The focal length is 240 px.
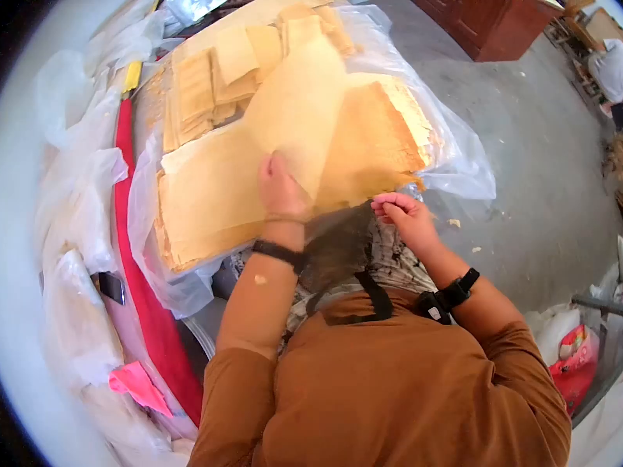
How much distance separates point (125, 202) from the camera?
0.501 metres

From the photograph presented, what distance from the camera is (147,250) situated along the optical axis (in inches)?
23.48

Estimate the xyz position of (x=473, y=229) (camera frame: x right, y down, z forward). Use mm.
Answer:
(715, -20, 889)

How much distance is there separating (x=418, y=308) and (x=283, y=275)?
0.730 ft

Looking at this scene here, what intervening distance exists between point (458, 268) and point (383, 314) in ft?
0.463

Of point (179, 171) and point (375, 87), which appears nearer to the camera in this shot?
point (375, 87)

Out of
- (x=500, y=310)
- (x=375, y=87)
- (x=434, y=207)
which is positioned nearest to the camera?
(x=500, y=310)

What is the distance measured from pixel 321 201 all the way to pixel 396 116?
0.273 m

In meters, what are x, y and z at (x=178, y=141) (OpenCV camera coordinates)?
(-0.371, -0.249, 0.550)

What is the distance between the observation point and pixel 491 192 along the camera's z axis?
0.463 metres

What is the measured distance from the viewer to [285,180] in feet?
1.198

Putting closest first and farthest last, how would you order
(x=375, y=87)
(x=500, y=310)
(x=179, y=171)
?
1. (x=500, y=310)
2. (x=375, y=87)
3. (x=179, y=171)

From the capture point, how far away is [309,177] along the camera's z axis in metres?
0.444

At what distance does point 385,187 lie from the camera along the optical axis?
1.637ft

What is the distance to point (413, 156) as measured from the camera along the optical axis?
0.479m

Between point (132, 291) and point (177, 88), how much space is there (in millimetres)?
582

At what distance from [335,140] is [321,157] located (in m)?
0.085

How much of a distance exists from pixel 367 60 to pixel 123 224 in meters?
0.784

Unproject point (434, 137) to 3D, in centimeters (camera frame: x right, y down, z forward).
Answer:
(29.1, -23.5, 48.8)

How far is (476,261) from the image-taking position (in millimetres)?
890

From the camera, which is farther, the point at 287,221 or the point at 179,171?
the point at 179,171

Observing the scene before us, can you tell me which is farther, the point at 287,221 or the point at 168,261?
the point at 168,261

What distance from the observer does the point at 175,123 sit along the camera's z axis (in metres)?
0.538
